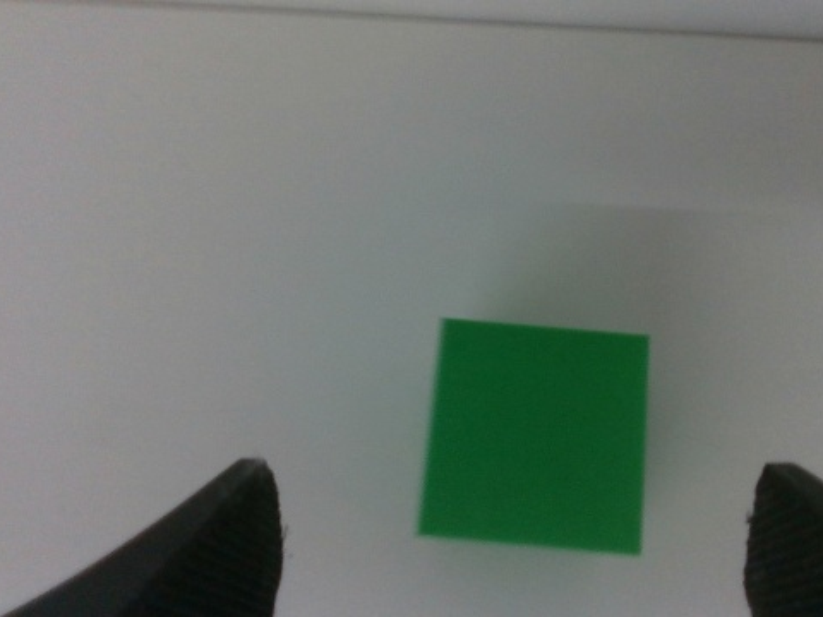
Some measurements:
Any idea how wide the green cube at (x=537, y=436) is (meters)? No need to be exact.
Approx. 0.05 m.
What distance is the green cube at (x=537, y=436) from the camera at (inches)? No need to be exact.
Approx. 7 in.
